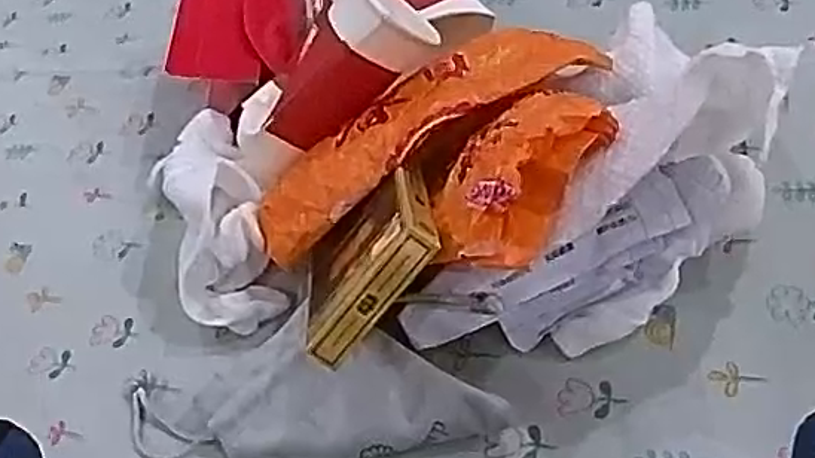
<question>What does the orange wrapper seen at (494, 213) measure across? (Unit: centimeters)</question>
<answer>Side to side, the width of the orange wrapper seen at (494, 213) is about 3.7 centimeters.</answer>
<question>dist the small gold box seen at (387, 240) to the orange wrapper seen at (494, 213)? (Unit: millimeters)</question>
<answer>The distance from the small gold box seen at (387, 240) to the orange wrapper seen at (494, 213) is 34 millimeters.</answer>
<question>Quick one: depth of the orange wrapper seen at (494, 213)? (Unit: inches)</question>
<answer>The orange wrapper seen at (494, 213) is at a depth of 11.2 inches.</answer>
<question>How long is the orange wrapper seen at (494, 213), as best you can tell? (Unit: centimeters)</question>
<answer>From one end to the other, the orange wrapper seen at (494, 213) is roughly 6.6 centimeters.</answer>
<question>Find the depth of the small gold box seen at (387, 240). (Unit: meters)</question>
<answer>The estimated depth of the small gold box seen at (387, 240) from the camera is 0.286 meters.</answer>
